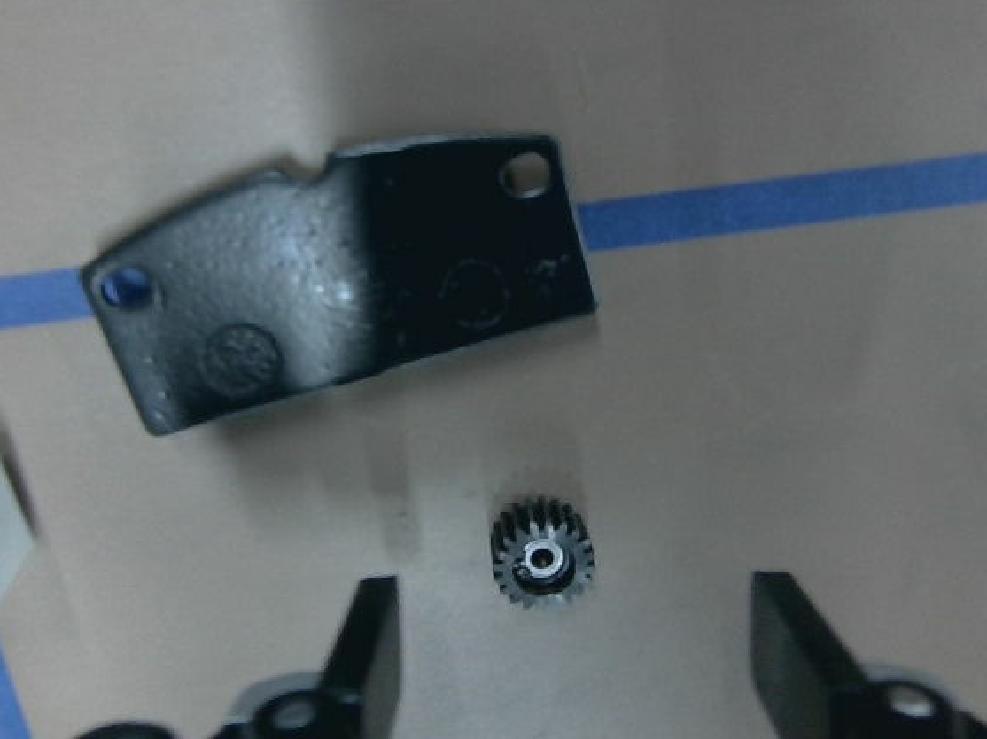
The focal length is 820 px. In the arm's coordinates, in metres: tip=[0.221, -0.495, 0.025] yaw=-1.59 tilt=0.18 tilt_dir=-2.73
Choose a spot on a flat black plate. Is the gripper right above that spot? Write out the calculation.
Flat black plate: at (344, 305)
Where the gripper would land: (554, 532)
Offset right in the picture ≈ -0.044 m
Offset up in the picture ≈ 0.057 m
Picture right, in the arm's axes = (cos(yaw), sin(yaw)) = (cos(-1.59), sin(-1.59)) = (-0.019, -1.000)
Picture up, in the arm's axes = (-sin(yaw), cos(yaw)) = (1.000, -0.019)
Move = offset right × picture right + offset up × picture up = -0.044 × (-0.019, -1.000) + 0.057 × (1.000, -0.019) = (0.058, 0.043) m
New position = tip + move = (0.221, -0.495) + (0.058, 0.043) = (0.279, -0.452) m
Length of the move = √(0.058² + 0.043²) = 0.072 m
Lined up (within 0.02 m)? 0.072 ≥ 0.02, so no
